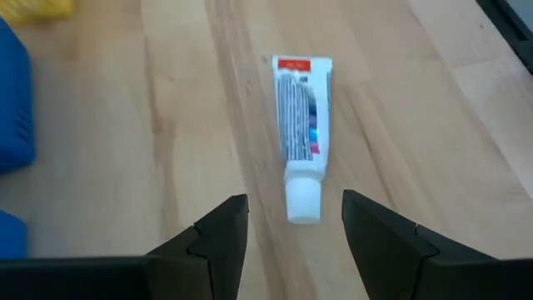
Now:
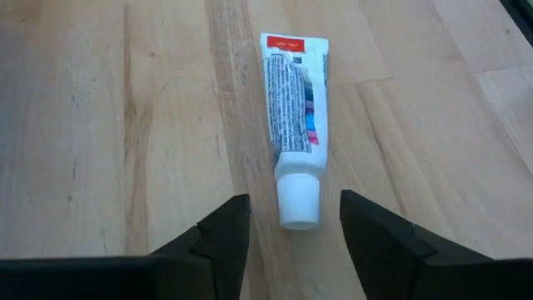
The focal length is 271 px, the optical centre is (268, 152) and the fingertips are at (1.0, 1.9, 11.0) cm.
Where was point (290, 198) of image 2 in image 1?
[296, 199]
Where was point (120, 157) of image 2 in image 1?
[152, 166]
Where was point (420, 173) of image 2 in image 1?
[405, 167]
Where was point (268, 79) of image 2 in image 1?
[278, 98]
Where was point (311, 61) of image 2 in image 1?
[316, 79]
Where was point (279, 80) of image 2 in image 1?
[287, 98]
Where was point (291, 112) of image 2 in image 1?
[297, 126]
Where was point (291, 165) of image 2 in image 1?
[296, 171]
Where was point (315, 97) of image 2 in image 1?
[318, 112]
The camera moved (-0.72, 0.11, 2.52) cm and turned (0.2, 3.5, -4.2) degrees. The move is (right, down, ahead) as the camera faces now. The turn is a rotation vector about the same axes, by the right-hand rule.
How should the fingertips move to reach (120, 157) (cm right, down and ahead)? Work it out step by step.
Same point in image 1: (152, 166)
Lens distortion: small, but the shift is too small to rely on once the turn is undone
Depth by eye ≈ 12.4 cm
Right of the camera = (x − centre x) × depth ÷ focal length = (120 − 268) × 12.4 ÷ 271 = -6.8 cm
Down from the camera = (y − centre y) × depth ÷ focal length = (157 − 152) × 12.4 ÷ 271 = 0.2 cm
From the fingertips = (right, down, depth) − fingertips = (-6.8, 0.2, 12.4) − (1.0, 1.9, 11.0) = (-7.8, -1.7, 1.4) cm
Is that point where the fingertips would close? no
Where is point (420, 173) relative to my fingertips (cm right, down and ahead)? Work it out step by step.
Same point in image 1: (405, 167)
Lens distortion: small
Corrected for the turn = (405, 167) rotated by (-0.2, -3.5, 4.2) degrees = (383, 177)
Shift in x = 383 − 420 = -37 px
Pixels from centre = 383 − 268 = 115 px
Depth = (focal length × move right − pixels from centre × move ahead) ÷ shift = (271 × (-0.72) − 115 × 2.52) ÷ (-37) = (-195.12 − 289.8) ÷ (-37) = -484.92 ÷ (-37) = 13.1 cm
Right of the camera = (x − centre x) × depth ÷ focal length = (420 − 268) × 13.1 ÷ 271 = 7.3 cm
Down from the camera = (y − centre y) × depth ÷ focal length = (173 − 152) × 13.1 ÷ 271 = 1.0 cm
From the fingertips = (right, down, depth) − fingertips = (7.3, 1.0, 13.1) − (1.0, 1.9, 11.0) = (6.3, -0.9, 2.1) cm
Is that point where the fingertips would close? no
